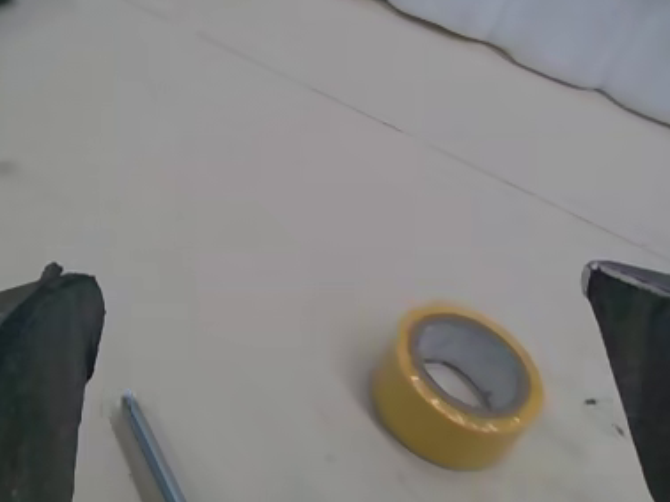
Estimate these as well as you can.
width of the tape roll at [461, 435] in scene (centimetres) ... 4.0
